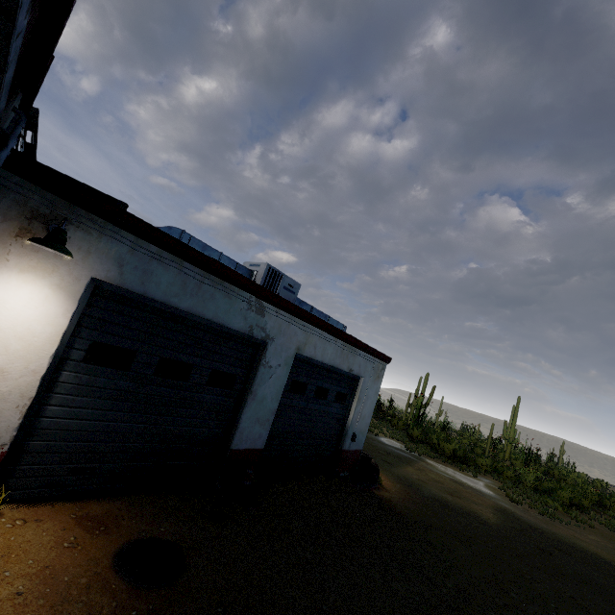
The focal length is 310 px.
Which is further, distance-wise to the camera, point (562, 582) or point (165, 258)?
point (562, 582)

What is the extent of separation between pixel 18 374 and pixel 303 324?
5.23m

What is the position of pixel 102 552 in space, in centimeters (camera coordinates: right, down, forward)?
(-262, 312, 392)

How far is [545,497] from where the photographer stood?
70.1 ft

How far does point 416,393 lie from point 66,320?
38374 mm

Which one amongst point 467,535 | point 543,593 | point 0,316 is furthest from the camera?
point 467,535

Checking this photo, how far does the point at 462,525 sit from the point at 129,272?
1219 cm

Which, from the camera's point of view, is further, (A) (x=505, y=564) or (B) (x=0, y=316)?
(A) (x=505, y=564)

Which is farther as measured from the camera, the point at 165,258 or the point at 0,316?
the point at 165,258

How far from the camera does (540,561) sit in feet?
30.8

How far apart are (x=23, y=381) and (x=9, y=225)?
1.94 meters

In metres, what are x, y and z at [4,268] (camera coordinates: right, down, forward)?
(-3.63, -0.47, 3.68)

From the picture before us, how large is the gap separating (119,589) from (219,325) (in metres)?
3.88

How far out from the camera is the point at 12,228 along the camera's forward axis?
3.69 m

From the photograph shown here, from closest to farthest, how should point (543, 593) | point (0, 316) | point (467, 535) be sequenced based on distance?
point (0, 316)
point (543, 593)
point (467, 535)

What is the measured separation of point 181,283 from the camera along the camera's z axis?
5.29 m

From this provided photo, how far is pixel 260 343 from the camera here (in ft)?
22.7

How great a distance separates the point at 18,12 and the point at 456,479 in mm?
23689

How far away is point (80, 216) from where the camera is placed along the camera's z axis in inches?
163

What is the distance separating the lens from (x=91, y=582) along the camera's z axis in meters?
3.46

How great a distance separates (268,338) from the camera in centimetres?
693

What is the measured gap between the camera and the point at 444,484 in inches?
619

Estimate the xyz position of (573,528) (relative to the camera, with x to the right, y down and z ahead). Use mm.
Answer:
(14311, 11878, 16562)
